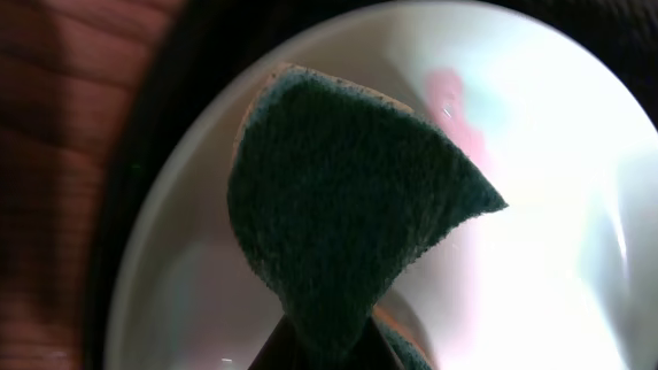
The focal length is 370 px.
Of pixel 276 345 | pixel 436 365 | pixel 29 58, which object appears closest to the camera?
pixel 276 345

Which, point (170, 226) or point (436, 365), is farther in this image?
point (436, 365)

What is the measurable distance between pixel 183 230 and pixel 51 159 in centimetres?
3.7

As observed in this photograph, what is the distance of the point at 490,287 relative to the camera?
130 millimetres

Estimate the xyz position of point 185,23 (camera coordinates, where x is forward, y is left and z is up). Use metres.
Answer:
(0.104, 0.040, 0.045)

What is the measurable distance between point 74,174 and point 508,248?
0.445 ft

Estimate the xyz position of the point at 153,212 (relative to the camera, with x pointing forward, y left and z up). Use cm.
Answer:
(10.1, 4.8, -0.7)

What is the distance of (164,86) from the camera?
10.3cm

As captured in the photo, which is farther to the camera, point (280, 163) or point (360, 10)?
point (360, 10)

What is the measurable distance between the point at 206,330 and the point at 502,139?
111 mm

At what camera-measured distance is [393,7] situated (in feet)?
0.372

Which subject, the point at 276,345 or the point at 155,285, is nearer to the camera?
the point at 276,345

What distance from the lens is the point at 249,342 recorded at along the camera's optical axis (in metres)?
0.108

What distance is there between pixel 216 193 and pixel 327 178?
0.132 ft

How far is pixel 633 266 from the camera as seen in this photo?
13.6 cm

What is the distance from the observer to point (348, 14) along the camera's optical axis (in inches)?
4.44

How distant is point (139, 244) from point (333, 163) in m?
0.060

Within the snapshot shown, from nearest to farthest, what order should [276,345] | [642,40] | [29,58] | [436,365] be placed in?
1. [276,345]
2. [29,58]
3. [436,365]
4. [642,40]

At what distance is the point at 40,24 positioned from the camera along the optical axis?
0.095 m

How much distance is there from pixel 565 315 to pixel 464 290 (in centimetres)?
4.1

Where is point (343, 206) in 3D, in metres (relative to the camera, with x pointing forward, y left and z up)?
(0.079, -0.003, -0.005)

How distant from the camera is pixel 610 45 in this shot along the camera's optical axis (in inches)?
5.77

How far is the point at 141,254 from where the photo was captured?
10.1 centimetres
